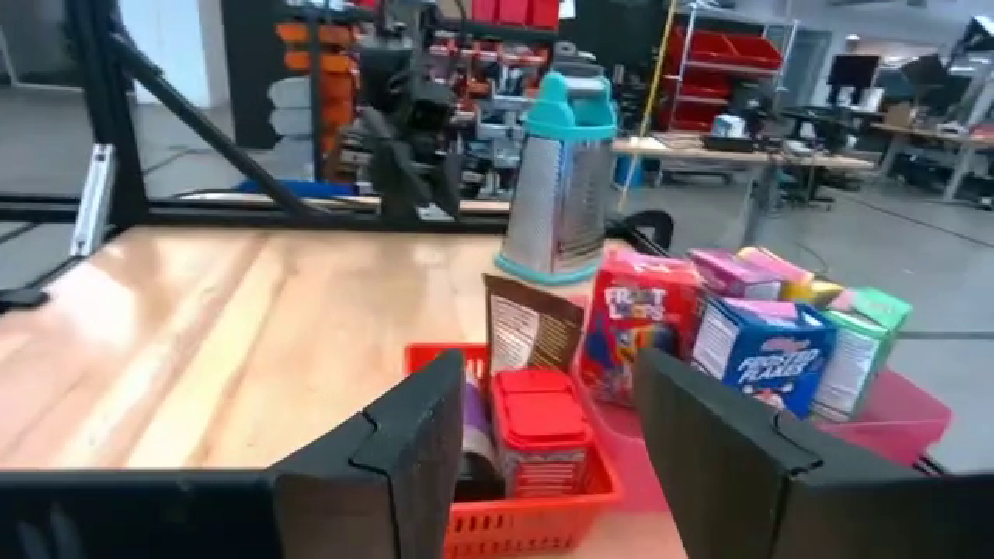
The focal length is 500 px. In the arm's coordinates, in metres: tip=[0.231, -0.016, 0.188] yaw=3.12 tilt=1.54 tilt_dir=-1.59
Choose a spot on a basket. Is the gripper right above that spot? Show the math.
Basket: at (519, 527)
Going straight down, the gripper lands: below the image
Error right in the image ≈ 0.012 m
Error up in the image ≈ 0.100 m
Image right, in the arm's axes = (cos(yaw), sin(yaw)) = (cos(3.12), sin(3.12)) = (-1.000, 0.022)
Image up, in the arm's axes = (-sin(yaw), cos(yaw)) = (-0.022, -1.000)
Move = error right × image right + error up × image up = 0.012 × (-1.000, 0.022) + 0.100 × (-0.022, -1.000) = (-0.014, -0.100) m
Goal = tip + move = (0.231, -0.016) + (-0.014, -0.100) = (0.217, -0.116) m
Distance to move = √((-0.014)² + (-0.100)²) = 0.101 m
Lined up (within 0.02 m)? 0.101 ≥ 0.02, so no
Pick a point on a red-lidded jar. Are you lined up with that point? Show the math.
Red-lidded jar: at (535, 423)
Going straight down, the gripper lands: below the image
Error right in the image ≈ 0.016 m
Error up in the image ≈ 0.122 m
Image right, in the arm's axes = (cos(yaw), sin(yaw)) = (cos(3.12), sin(3.12)) = (-1.000, 0.022)
Image up, in the arm's axes = (-sin(yaw), cos(yaw)) = (-0.022, -1.000)
Move = error right × image right + error up × image up = 0.016 × (-1.000, 0.022) + 0.122 × (-0.022, -1.000) = (-0.019, -0.122) m
Goal = tip + move = (0.231, -0.016) + (-0.019, -0.122) = (0.212, -0.138) m
Distance to move = √((-0.019)² + (-0.122)²) = 0.123 m
Lined up (within 0.02 m)? 0.123 ≥ 0.02, so no
